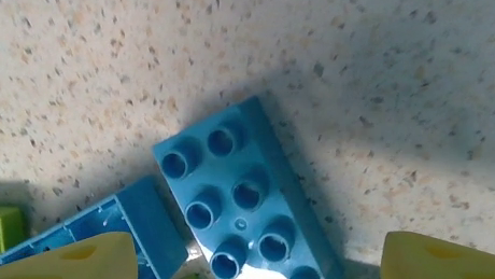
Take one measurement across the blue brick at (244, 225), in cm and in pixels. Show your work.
True size ≈ 3.4 cm
Endpoints: (202, 247), (304, 196)
Size in pixels = √((304 - 202)² + (247 - 196)²) = 114 px
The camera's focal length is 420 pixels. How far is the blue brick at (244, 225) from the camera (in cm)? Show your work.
Depth = focal length · true size / size in pixels = 420 · 3.4 / 114 = 12.5 cm
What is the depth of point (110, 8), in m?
0.146
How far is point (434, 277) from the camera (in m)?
0.068
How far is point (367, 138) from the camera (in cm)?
12.7
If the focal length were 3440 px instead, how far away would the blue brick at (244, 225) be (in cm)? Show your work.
Depth = focal length · true size / size in pixels = 3440 · 3.4 / 114 = 102.6 cm
